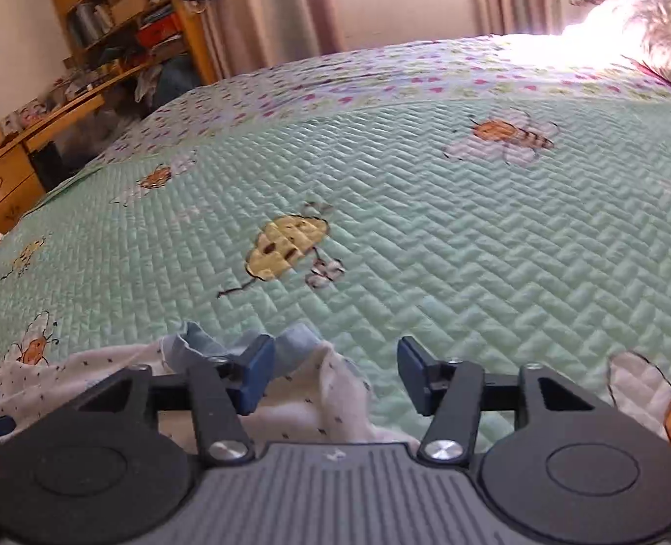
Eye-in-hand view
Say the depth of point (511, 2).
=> About 141.1 cm.
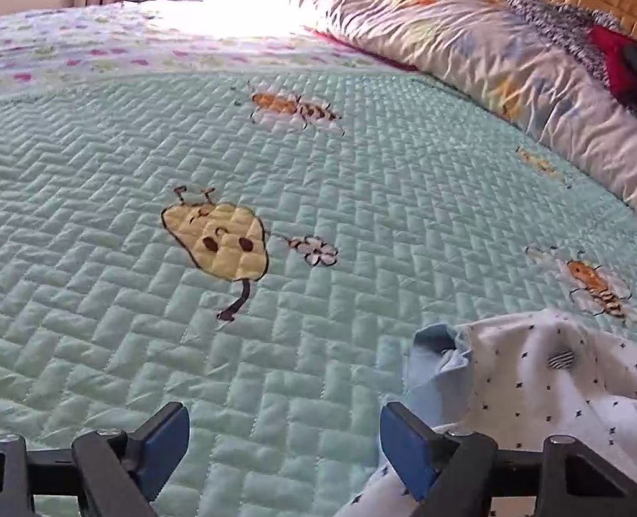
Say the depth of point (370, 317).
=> About 27.9 cm.
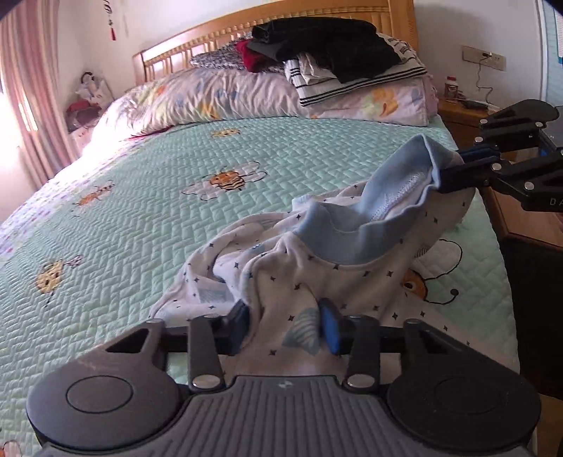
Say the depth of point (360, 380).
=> About 6.3 cm.
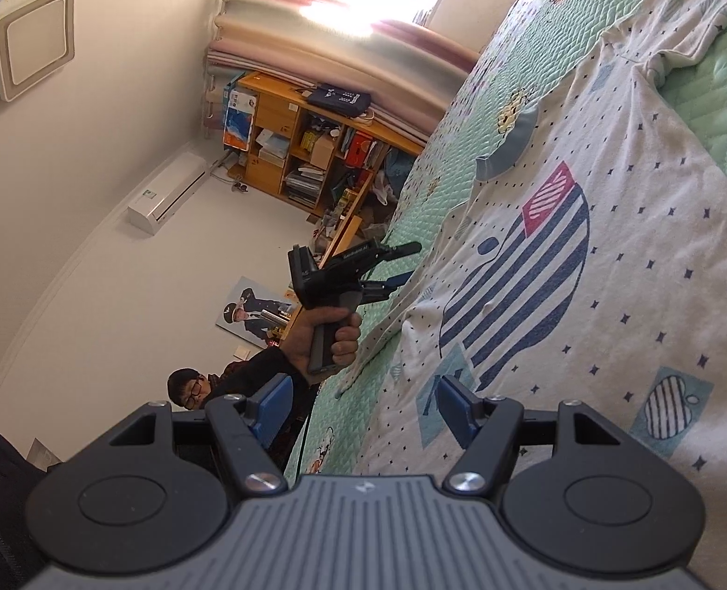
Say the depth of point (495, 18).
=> About 159.8 cm.
